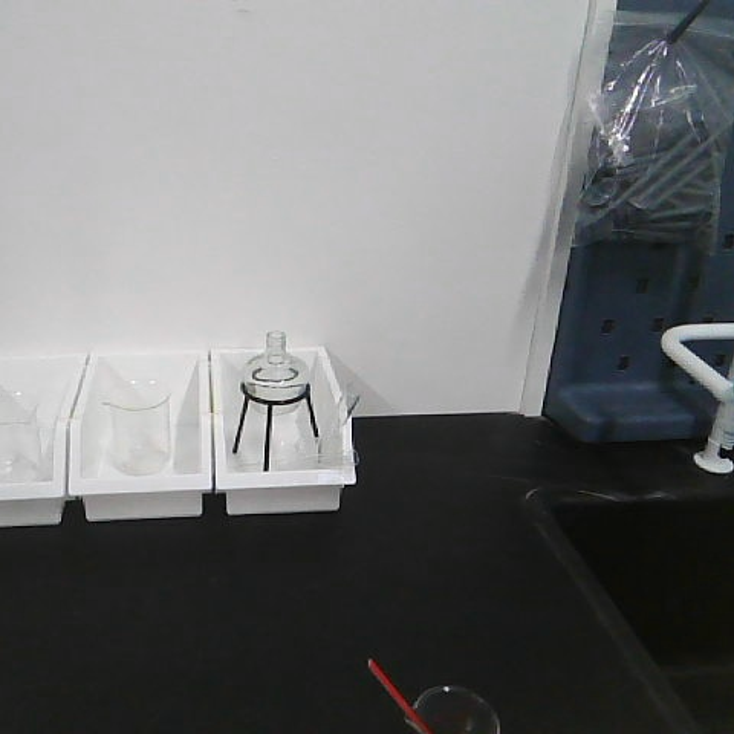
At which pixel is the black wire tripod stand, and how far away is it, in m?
(269, 404), 0.867 m
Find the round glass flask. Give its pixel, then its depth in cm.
(274, 383), 87.5 cm
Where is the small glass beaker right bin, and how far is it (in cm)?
(335, 450), 84.0 cm
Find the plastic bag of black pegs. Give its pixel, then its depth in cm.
(665, 95), 86.1 cm
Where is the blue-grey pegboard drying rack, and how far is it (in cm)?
(612, 379), 104.9 cm
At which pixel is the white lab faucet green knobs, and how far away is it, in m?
(707, 378), 0.771 m
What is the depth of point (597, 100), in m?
0.880
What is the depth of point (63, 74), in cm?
85.7
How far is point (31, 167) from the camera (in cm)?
89.4
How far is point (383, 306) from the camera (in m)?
0.998
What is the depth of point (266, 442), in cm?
99.2
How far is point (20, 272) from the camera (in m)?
0.942
